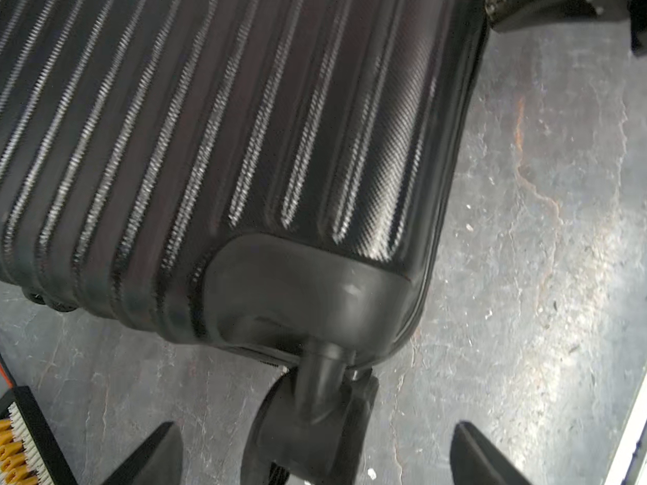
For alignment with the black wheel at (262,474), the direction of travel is left.
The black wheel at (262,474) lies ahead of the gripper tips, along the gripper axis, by 2.2 cm.
